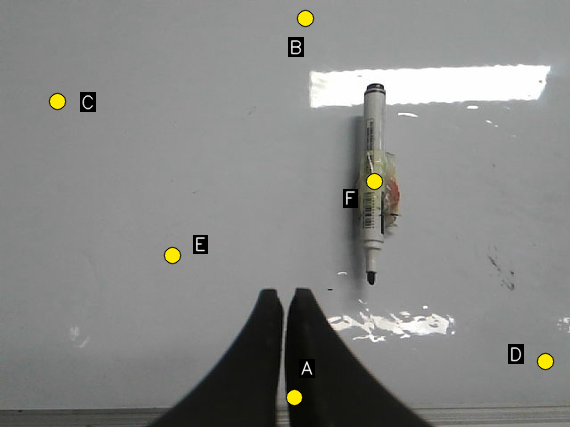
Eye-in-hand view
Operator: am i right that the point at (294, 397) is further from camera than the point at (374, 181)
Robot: No
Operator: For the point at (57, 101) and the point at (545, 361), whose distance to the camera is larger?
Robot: The point at (57, 101) is deeper.
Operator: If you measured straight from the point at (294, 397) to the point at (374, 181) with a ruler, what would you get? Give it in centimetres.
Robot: Just about 20.2 cm.
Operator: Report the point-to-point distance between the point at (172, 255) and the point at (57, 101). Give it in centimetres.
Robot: Around 14.3 cm, point to point.
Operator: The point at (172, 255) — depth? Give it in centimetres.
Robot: Its depth is about 28.4 cm.
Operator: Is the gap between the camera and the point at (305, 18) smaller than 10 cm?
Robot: No
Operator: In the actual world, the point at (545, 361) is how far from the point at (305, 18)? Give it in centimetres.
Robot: Close to 29.3 cm.
